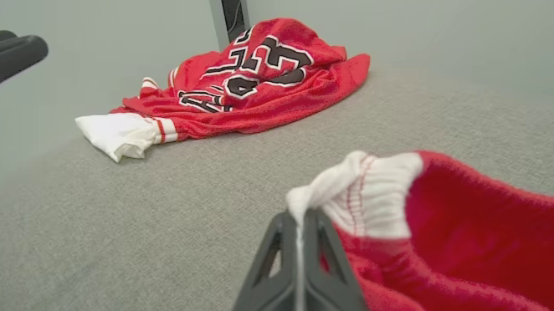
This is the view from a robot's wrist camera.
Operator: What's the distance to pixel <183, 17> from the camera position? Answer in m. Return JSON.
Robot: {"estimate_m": 0.881}
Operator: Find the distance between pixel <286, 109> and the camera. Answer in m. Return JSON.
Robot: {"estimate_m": 0.385}
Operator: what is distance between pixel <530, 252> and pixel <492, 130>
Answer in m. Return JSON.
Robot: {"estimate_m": 0.203}
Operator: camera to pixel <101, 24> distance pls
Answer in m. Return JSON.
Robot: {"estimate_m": 0.788}
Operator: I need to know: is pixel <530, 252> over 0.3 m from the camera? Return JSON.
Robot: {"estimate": false}
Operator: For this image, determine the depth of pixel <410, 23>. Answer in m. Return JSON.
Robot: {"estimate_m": 0.789}
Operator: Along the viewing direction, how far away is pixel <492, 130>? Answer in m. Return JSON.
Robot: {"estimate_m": 0.328}
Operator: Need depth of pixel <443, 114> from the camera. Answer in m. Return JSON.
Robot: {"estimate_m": 0.362}
